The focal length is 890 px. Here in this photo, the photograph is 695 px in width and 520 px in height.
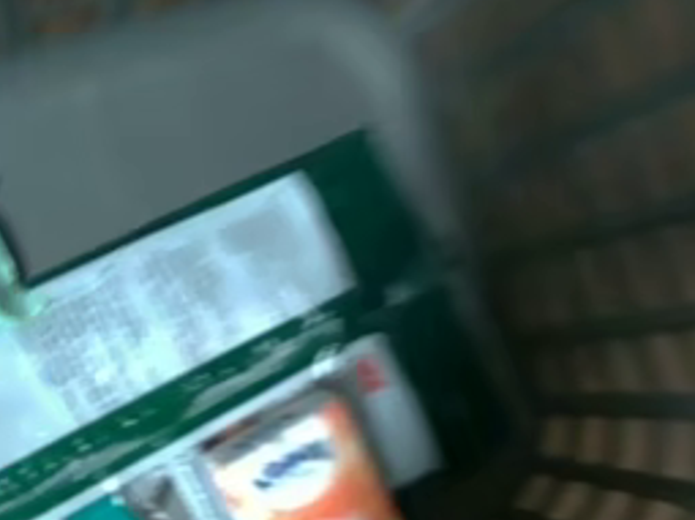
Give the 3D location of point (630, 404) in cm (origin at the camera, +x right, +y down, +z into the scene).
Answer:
(10.4, 5.3, 31.6)

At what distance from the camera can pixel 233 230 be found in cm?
33.9

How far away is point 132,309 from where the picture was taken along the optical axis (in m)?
0.322

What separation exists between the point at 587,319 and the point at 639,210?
5.6 centimetres

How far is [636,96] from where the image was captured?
0.272m

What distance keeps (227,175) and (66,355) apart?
0.090 m

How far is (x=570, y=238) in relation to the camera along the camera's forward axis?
1.051 ft

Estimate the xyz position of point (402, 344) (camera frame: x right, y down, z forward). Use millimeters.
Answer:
(22, 34, 352)

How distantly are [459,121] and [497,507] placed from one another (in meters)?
0.157

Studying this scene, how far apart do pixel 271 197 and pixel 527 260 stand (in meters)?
0.103

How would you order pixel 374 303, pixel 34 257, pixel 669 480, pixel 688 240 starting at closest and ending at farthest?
pixel 688 240 < pixel 669 480 < pixel 34 257 < pixel 374 303

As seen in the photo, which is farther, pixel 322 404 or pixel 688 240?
pixel 322 404

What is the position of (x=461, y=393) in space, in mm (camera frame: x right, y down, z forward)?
(47, 55, 358)

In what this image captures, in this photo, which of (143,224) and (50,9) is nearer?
(50,9)

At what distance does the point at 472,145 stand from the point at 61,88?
15.5cm

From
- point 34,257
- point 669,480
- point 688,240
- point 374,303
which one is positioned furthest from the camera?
point 374,303

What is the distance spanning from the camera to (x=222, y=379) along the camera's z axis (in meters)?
0.327

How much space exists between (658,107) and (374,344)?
141 millimetres

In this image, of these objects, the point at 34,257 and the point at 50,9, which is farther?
the point at 34,257

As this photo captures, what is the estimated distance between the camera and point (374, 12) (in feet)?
1.198

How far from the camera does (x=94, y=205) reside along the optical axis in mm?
330

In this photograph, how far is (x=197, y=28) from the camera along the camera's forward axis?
0.346m

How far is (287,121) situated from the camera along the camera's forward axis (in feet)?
1.174
